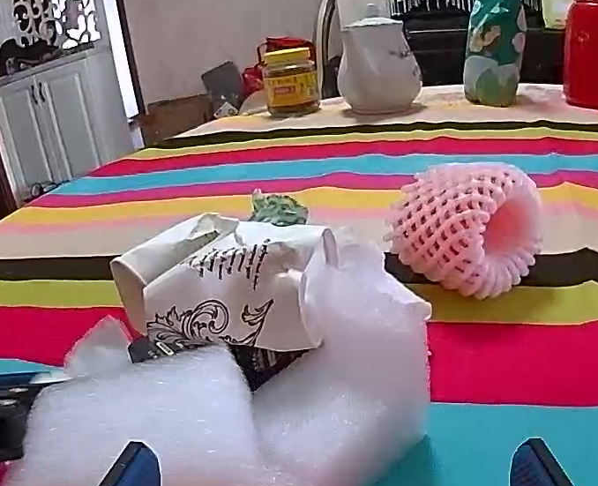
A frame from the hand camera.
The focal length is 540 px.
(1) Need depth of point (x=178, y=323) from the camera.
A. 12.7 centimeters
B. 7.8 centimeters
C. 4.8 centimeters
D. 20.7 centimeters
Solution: D
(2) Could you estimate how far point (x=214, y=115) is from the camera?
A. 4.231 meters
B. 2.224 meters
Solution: A
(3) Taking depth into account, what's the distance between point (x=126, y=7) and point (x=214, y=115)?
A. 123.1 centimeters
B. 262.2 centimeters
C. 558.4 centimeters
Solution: A
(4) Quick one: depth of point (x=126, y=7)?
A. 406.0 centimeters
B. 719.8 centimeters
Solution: A
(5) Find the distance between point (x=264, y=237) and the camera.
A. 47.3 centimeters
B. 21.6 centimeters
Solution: B
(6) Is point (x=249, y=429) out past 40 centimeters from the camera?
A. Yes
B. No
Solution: B
